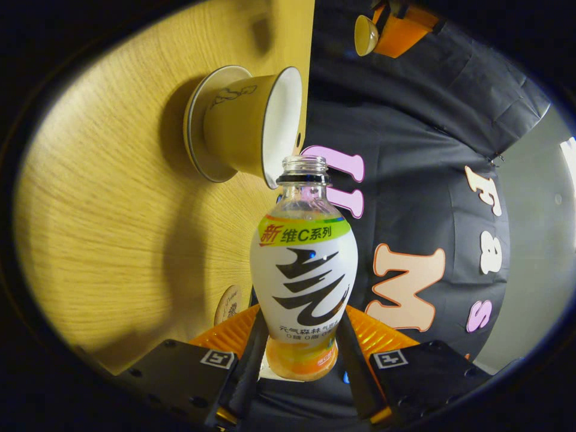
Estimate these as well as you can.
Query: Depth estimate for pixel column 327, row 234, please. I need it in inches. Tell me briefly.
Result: 3.4 inches or so.
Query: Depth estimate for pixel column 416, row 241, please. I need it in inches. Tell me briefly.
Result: 24.0 inches or so.
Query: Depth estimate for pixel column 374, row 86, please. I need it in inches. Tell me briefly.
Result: 24.0 inches or so.
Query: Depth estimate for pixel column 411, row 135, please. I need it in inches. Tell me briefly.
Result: 29.7 inches or so.
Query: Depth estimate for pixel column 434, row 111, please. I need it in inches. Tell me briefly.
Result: 24.3 inches or so.
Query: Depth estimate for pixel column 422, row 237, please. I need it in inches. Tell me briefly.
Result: 24.1 inches or so.
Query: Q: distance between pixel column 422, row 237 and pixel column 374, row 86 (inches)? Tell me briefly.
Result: They're about 30.9 inches apart.
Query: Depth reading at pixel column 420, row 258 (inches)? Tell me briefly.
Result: About 22.0 inches.
